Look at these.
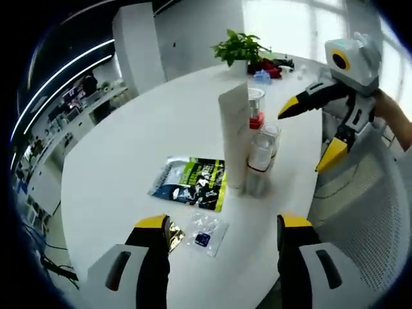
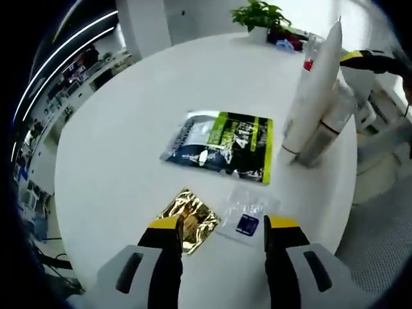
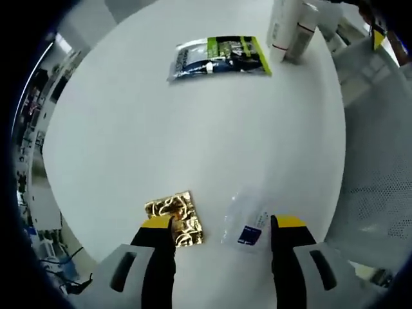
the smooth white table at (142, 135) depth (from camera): 0.16 m.
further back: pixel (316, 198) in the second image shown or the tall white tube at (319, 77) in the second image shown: Pixel (316, 198) in the second image shown.
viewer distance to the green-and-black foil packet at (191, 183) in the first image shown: 0.27 m.
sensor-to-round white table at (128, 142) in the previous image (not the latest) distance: 0.22 m.
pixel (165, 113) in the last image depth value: 0.17 m.
